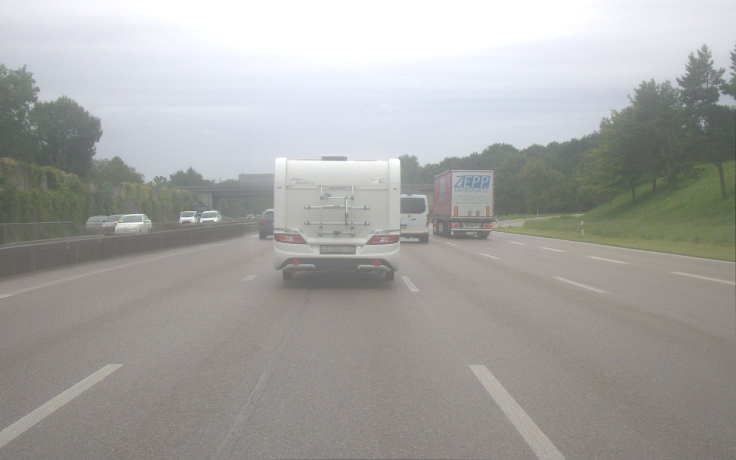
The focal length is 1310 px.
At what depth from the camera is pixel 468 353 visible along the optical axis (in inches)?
558

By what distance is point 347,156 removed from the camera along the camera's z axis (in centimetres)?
2434

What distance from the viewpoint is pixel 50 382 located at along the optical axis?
1133 cm

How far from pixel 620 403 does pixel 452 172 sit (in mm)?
64595

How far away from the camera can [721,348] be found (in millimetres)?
14542

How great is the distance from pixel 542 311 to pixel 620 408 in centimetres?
956

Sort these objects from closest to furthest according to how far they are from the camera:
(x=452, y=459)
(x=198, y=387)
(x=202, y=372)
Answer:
(x=452, y=459), (x=198, y=387), (x=202, y=372)

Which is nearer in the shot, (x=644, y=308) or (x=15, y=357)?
(x=15, y=357)

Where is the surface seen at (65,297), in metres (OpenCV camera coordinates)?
(-4.99, 1.19, 21.86)

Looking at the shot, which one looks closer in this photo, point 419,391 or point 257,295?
point 419,391

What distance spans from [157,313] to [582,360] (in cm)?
735

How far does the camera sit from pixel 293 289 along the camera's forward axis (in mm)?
24500

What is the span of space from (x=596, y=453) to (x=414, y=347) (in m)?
6.40

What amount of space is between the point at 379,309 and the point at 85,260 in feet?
53.1

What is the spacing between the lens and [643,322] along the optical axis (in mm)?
17857

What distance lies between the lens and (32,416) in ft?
31.2

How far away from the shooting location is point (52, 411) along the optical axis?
9776 mm

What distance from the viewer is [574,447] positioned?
850 cm

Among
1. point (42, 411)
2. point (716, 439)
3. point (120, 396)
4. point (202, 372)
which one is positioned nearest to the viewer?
point (716, 439)

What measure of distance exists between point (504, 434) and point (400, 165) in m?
15.6

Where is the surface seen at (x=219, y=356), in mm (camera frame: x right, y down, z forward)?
(-1487, 1330, 13386)

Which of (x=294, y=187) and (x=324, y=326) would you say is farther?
(x=294, y=187)

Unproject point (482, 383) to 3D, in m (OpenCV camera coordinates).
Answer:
(1.01, 1.37, 11.39)
